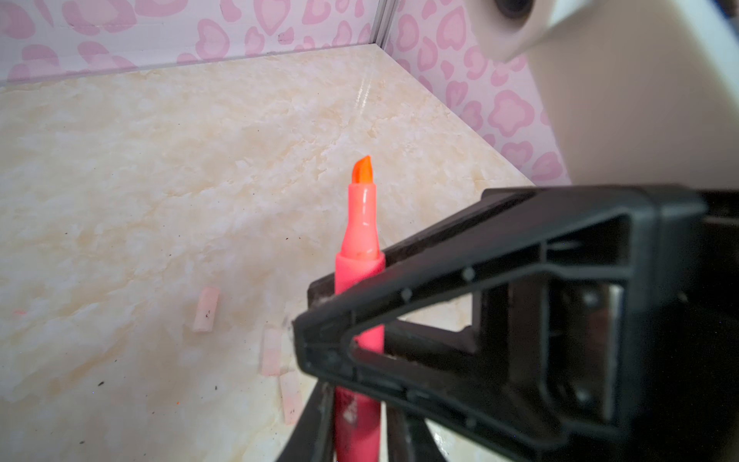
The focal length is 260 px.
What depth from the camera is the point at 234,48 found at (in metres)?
0.479

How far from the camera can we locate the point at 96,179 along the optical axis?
0.279 metres

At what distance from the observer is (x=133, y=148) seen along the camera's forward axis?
12.26 inches

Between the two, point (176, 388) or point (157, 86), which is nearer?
point (176, 388)

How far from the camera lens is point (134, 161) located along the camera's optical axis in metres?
0.302

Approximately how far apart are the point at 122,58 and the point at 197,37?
0.373 feet

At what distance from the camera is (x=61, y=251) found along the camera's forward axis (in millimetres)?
236

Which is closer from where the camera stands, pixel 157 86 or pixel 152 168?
pixel 152 168

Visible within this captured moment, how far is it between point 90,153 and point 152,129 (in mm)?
68

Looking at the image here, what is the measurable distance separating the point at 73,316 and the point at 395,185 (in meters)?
0.373

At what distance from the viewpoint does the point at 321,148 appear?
0.399 m

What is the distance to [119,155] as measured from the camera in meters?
0.301

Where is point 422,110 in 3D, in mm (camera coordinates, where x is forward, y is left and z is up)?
(542, -131, 236)

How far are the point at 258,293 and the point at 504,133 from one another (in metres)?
0.587

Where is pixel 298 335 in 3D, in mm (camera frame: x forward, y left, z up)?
(76, 18, -29)

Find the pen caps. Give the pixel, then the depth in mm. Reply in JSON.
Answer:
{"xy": [206, 310], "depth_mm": 243}

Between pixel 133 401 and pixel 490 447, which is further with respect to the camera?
pixel 133 401

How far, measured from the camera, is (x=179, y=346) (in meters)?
0.224
